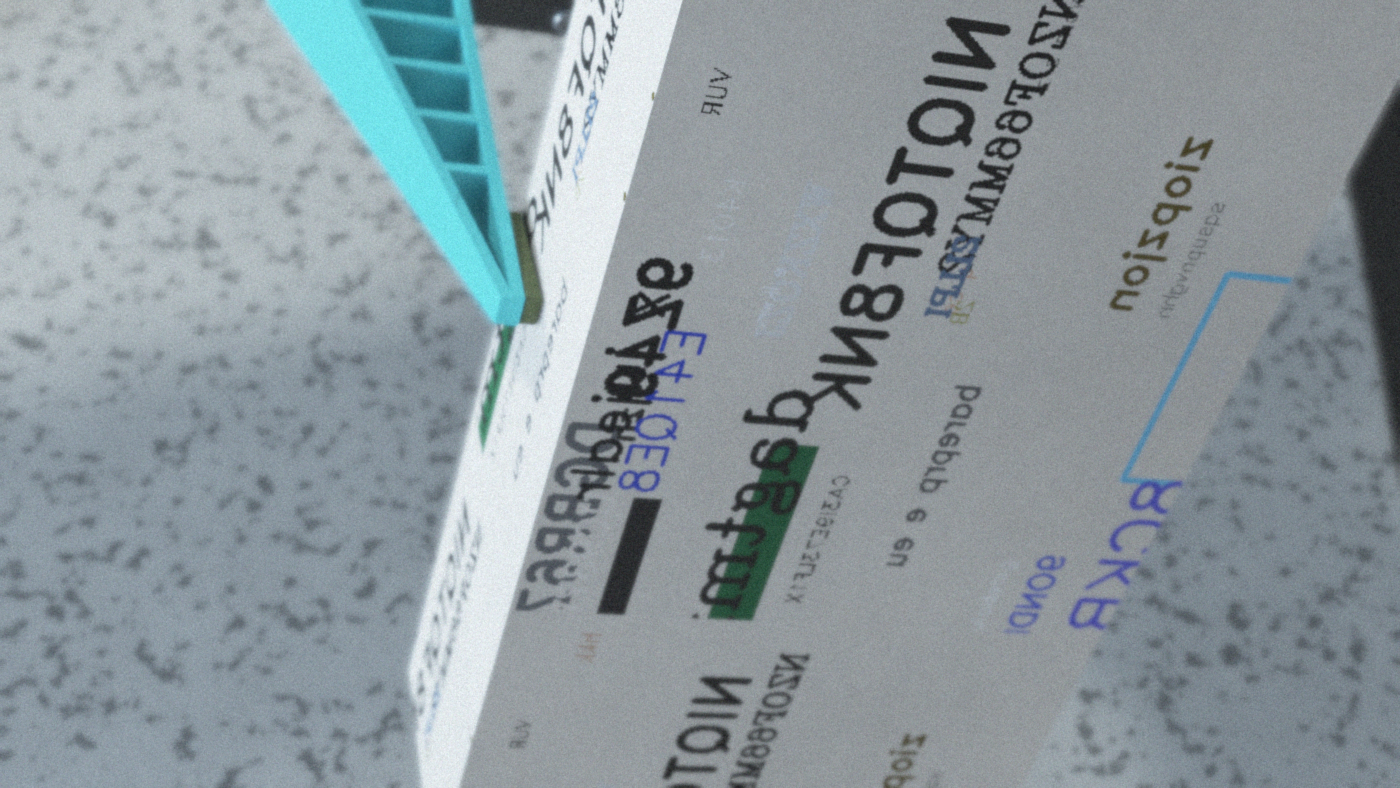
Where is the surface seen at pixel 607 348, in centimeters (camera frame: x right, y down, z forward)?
(-1.1, -0.5, 23.1)

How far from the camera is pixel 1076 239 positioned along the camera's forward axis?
0.770 feet

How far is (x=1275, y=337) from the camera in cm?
52.0

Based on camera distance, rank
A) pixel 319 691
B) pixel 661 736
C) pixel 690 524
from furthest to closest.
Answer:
pixel 319 691 → pixel 661 736 → pixel 690 524

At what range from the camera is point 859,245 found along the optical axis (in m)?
0.229

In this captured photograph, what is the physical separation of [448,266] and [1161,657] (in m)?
0.211

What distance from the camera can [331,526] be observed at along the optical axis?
0.478 metres

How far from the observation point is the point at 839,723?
28.3 cm

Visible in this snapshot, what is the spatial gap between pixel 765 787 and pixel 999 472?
6.3 cm

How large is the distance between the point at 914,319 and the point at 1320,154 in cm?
5.0

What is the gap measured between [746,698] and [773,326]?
64 mm

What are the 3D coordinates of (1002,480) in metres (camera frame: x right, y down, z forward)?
(0.038, 0.011, 0.258)

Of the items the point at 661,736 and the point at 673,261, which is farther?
the point at 661,736

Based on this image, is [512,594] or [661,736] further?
[661,736]

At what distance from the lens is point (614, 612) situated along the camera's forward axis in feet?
0.852

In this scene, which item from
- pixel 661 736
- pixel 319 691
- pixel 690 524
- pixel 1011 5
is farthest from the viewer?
pixel 319 691

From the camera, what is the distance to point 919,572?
0.266m

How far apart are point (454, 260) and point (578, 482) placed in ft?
0.117

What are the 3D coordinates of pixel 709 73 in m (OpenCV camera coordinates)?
(0.001, -0.033, 0.210)

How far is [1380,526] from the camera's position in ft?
1.569

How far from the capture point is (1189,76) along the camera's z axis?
8.77 inches

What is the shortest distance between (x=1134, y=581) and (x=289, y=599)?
19.4 cm

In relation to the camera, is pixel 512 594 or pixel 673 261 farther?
pixel 512 594
